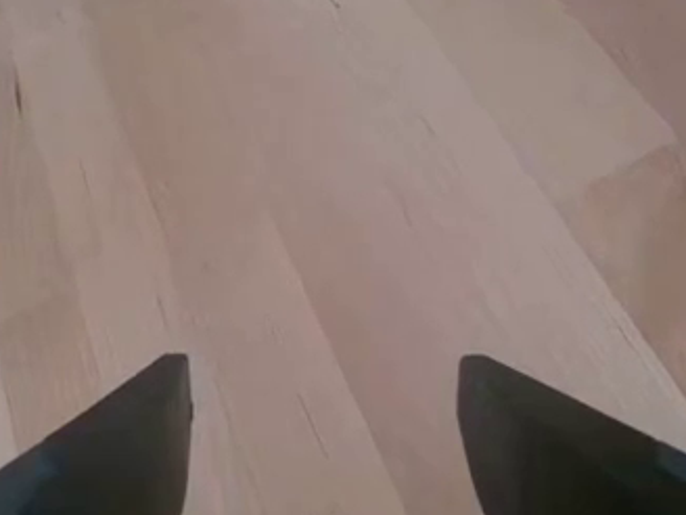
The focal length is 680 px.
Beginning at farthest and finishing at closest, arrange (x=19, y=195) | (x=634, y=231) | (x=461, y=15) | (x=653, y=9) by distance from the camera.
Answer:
1. (x=19, y=195)
2. (x=461, y=15)
3. (x=653, y=9)
4. (x=634, y=231)

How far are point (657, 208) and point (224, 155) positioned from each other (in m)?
0.17

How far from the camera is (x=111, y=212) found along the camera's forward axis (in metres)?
0.29

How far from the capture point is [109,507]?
6.2 cm

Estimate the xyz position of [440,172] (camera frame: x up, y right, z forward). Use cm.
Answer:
(3.1, 3.5, 25.9)

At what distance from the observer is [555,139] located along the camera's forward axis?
25.2cm

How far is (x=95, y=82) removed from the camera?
32.8cm

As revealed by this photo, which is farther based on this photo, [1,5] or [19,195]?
[1,5]

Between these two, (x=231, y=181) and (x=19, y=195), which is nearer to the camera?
(x=231, y=181)

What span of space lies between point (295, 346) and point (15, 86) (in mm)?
219

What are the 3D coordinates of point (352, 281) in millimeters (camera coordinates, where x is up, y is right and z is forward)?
(-9, 2, 252)

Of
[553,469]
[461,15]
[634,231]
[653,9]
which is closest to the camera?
[553,469]

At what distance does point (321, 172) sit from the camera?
0.27m

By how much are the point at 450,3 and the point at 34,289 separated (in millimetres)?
216

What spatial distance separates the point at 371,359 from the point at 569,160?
0.10m

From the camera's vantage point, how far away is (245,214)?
27.6 cm

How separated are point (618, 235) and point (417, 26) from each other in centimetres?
11.9

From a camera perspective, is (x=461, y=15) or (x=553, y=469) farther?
(x=461, y=15)

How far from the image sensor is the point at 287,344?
250 mm

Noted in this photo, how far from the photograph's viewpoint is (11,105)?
0.34 m

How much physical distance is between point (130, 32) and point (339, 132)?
133mm

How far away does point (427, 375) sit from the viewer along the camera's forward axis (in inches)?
9.14

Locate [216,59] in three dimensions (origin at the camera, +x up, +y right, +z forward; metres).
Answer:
(0.090, -0.059, 0.311)
